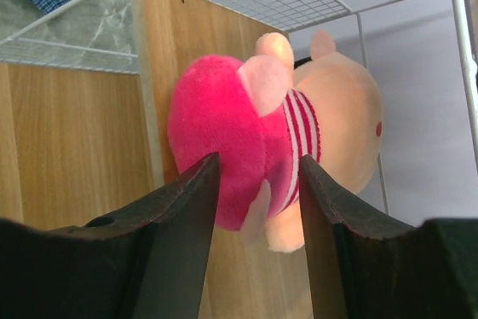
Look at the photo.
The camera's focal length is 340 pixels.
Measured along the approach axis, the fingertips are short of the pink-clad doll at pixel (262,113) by 0.9 in.
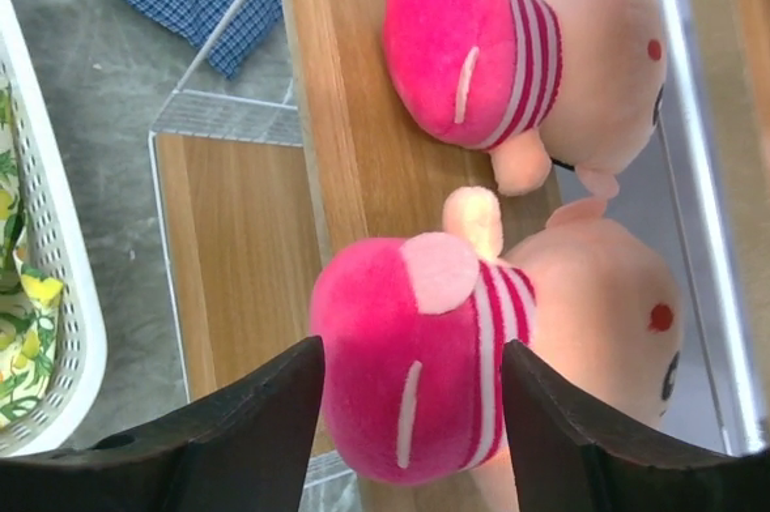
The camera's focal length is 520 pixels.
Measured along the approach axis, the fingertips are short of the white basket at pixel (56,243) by 5.3 in.
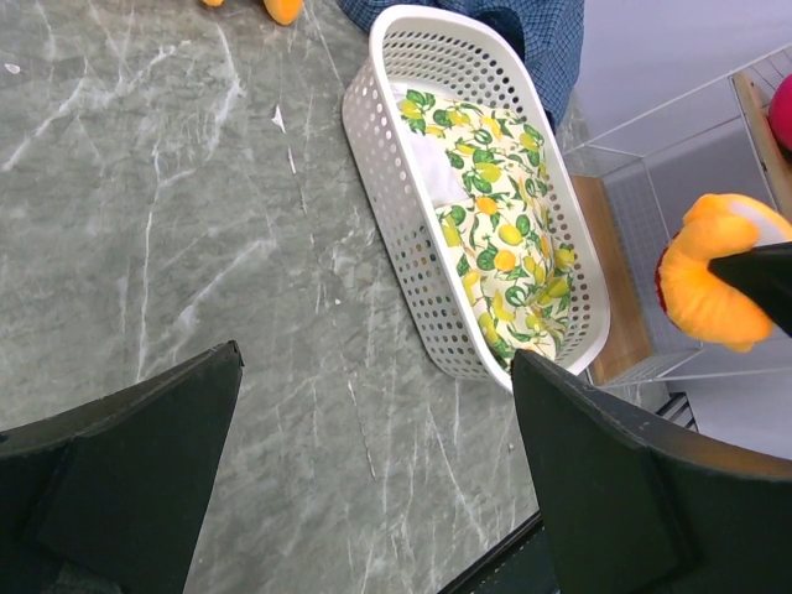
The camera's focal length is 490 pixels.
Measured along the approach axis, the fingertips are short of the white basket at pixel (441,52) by 16.5 in.
